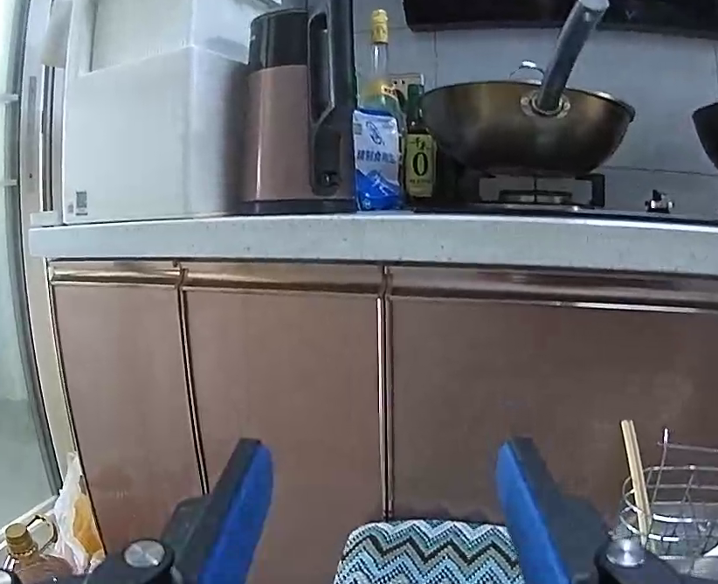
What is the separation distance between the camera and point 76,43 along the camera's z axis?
2.127 feet

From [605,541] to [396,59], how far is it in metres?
1.142

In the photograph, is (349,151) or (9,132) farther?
(9,132)

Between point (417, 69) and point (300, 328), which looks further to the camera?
point (417, 69)

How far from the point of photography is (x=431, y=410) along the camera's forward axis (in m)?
0.565

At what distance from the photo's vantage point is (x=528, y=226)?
0.492 metres

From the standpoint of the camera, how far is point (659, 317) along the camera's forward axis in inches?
18.46

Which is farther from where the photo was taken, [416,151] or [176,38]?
[416,151]

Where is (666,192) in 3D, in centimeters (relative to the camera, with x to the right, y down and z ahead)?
(62.0, -20.6, 94.7)

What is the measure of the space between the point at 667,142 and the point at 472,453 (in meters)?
0.787

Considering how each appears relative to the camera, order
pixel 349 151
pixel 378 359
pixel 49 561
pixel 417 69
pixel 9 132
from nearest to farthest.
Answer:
pixel 378 359, pixel 349 151, pixel 49 561, pixel 9 132, pixel 417 69

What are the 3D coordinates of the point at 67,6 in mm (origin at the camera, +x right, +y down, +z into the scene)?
(-452, -439, 651)

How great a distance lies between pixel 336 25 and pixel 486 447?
495mm

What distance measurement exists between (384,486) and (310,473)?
0.310ft

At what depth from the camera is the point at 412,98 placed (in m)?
0.993

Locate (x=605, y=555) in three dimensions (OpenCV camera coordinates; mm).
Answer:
(39, 42, 72)

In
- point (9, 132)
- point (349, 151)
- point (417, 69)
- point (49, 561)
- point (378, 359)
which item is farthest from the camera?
point (417, 69)

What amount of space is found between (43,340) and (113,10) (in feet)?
1.998

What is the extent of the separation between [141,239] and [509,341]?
45.7 centimetres

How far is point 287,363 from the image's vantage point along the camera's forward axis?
0.610 metres

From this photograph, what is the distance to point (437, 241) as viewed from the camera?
1.718 feet

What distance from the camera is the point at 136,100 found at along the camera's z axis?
2.036 feet

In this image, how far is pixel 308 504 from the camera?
641 mm
